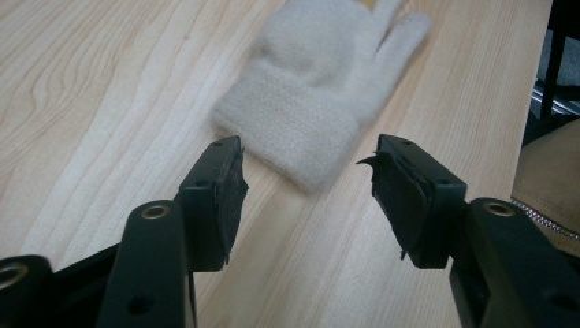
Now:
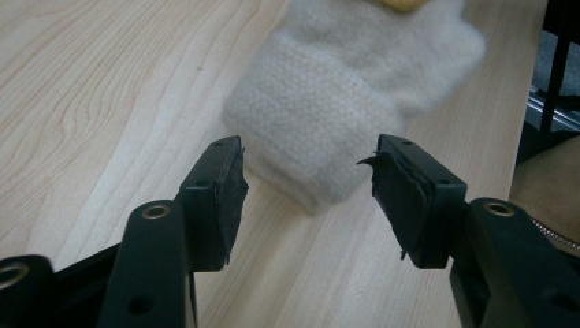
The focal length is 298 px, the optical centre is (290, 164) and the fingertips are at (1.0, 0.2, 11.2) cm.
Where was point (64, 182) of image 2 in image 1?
[35, 156]
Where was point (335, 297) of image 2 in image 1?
[330, 281]
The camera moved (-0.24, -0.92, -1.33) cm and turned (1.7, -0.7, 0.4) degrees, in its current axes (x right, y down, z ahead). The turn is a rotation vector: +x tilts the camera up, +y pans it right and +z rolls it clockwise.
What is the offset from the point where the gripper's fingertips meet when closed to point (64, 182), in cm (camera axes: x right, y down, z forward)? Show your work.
Same point in image 1: (35, 156)
Lens distortion: small
Corrected for the turn = (35, 156) rotated by (-1.7, 0.7, -0.4) degrees = (41, 167)
Parallax in x = 41 - 64 = -23 px
Pixels from centre = 41 - 290 = -249 px
Depth = (focal length * move right - pixels from centre * move ahead) / parallax = (298 * (-0.24) - (-249) * (-1.33)) / (-23) = (-71.52 - 331.17) / (-23) = -402.69 / (-23) = 17.5 cm
Right of the camera = (x - centre x) * depth / focal length = (64 - 290) * 17.5 / 298 = -13.3 cm
Down from the camera = (y - centre y) * depth / focal length = (182 - 164) * 17.5 / 298 = 1.1 cm
From the fingertips = (right, down, depth) - fingertips = (-13.3, 1.1, 17.5) - (1.0, 0.2, 11.2) = (-14.3, 0.9, 6.3) cm
Would closing now pinch that exact spot? no
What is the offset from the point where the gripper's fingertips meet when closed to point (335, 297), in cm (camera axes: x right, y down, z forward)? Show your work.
Same point in image 1: (330, 281)
Lens distortion: small
Corrected for the turn = (330, 281) rotated by (-1.7, 0.7, -0.4) degrees = (335, 291)
Parallax in y = 291 - 297 = -6 px, too small to triangulate
Depth ~ 16.8 cm
Right of the camera = (x - centre x) * depth / focal length = (335 - 290) * 16.8 / 298 = 2.5 cm
Down from the camera = (y - centre y) * depth / focal length = (297 - 164) * 16.8 / 298 = 7.5 cm
From the fingertips = (right, down, depth) - fingertips = (2.5, 7.5, 16.8) - (1.0, 0.2, 11.2) = (1.5, 7.3, 5.6) cm
Would closing now pinch that exact spot? no
